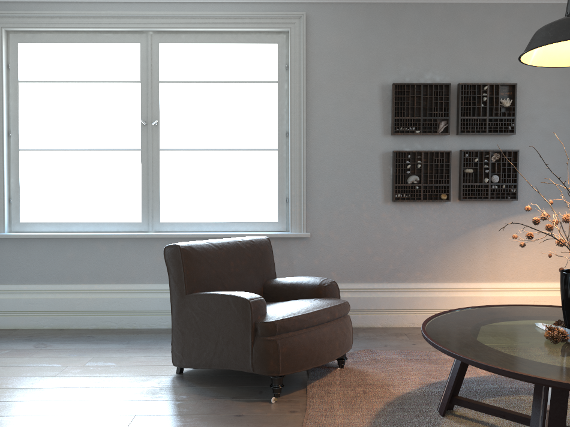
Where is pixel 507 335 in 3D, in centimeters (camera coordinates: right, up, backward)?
(94, -51, -224)

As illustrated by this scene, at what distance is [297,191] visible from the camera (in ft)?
14.2

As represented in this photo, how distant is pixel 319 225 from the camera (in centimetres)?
437

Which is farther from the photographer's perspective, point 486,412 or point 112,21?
point 112,21

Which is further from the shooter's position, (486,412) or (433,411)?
(433,411)

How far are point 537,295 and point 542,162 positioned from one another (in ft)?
3.60

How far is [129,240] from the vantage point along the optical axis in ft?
14.3

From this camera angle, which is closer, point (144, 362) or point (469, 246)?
point (144, 362)

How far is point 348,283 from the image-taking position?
14.4ft

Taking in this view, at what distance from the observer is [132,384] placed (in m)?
3.07

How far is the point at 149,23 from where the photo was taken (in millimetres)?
4291

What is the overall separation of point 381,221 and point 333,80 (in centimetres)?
123

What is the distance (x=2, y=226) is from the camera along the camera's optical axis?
4.35 meters

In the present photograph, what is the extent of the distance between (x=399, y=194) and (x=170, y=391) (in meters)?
2.35

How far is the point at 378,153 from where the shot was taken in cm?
435

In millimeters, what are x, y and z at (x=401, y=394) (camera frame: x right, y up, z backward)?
(621, -970, -2852)

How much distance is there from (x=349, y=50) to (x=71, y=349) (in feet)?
10.2

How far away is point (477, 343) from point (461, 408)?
0.71m

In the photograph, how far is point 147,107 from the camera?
4.37 meters

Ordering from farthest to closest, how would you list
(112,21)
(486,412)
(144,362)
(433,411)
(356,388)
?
(112,21)
(144,362)
(356,388)
(433,411)
(486,412)

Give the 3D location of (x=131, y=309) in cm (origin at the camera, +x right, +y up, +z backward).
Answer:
(-125, -78, -435)

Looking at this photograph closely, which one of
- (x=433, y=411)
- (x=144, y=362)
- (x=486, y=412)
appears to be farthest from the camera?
(x=144, y=362)

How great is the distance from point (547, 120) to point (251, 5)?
2608 mm
